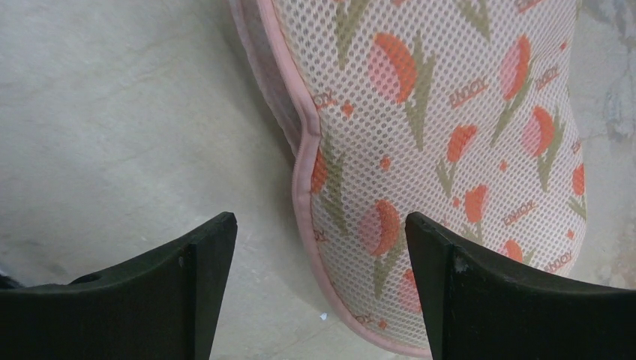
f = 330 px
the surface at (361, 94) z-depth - 0.137 metres
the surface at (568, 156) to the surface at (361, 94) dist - 0.143 metres
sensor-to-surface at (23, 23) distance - 0.147 metres
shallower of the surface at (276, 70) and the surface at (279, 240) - the surface at (276, 70)
